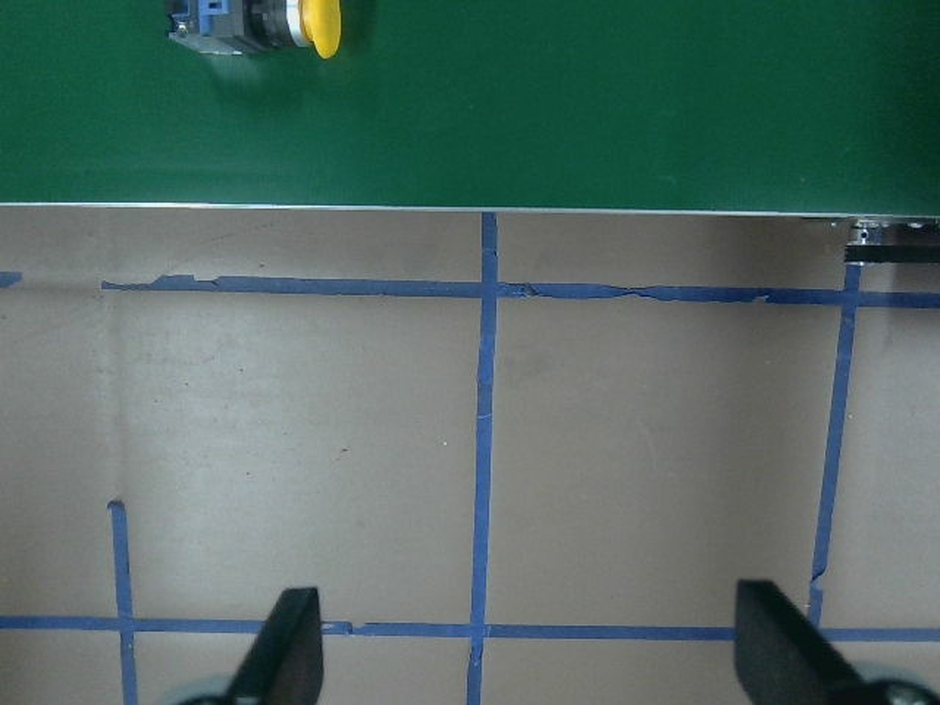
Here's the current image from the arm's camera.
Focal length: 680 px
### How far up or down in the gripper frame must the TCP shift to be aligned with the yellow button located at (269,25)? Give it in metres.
up by 0.195

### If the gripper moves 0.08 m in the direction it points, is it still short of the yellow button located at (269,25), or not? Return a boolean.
True

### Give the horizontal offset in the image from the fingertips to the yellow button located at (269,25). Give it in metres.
left by 0.110

